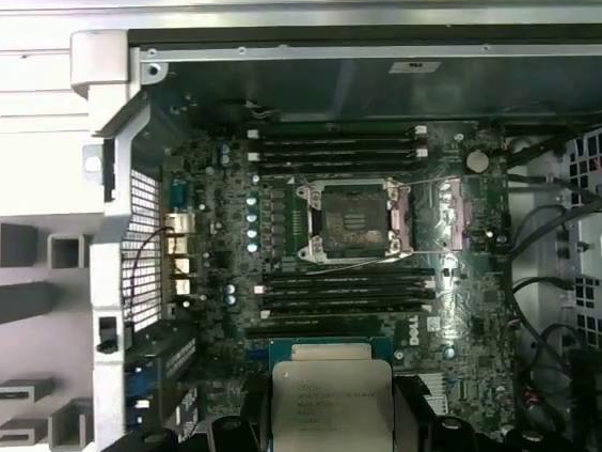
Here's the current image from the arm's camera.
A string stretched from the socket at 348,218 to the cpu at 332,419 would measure 251 mm.
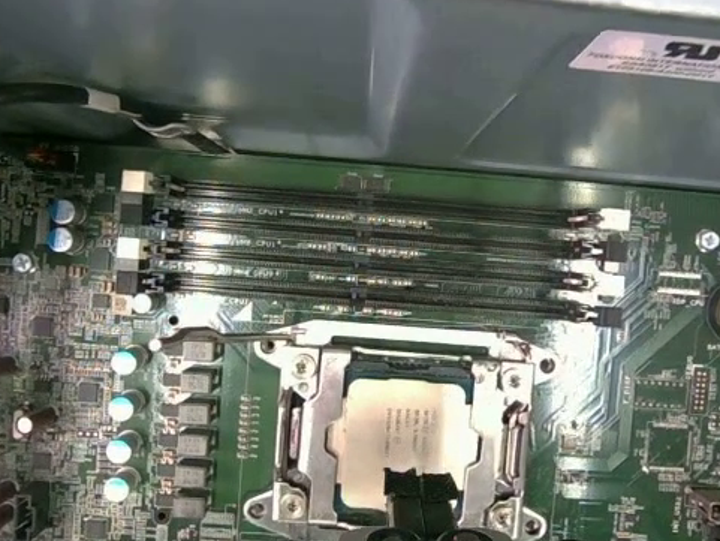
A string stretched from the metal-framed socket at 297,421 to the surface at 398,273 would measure 60 mm.
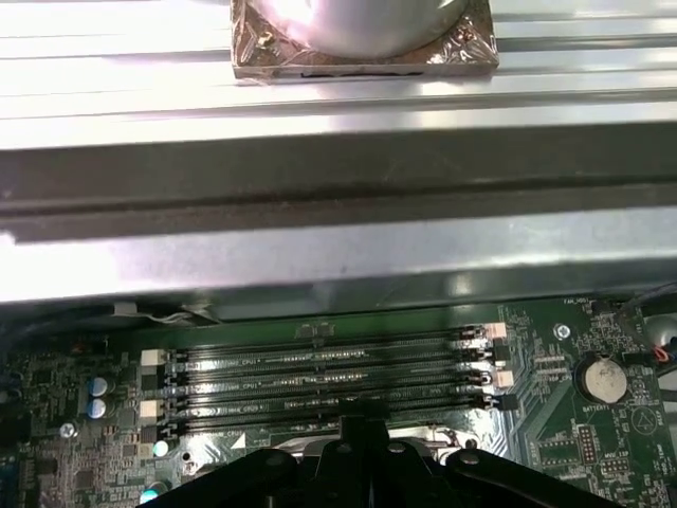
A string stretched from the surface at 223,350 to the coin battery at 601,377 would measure 177 mm.
